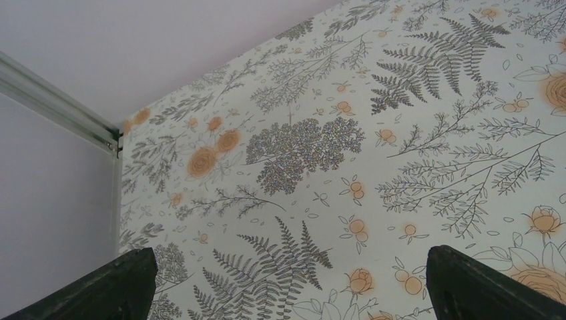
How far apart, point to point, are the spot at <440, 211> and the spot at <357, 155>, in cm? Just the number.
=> 9
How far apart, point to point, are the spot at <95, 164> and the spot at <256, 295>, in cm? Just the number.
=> 33
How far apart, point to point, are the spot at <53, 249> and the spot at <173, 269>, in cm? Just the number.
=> 15
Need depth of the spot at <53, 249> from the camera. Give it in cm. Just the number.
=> 32
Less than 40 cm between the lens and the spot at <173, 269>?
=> yes
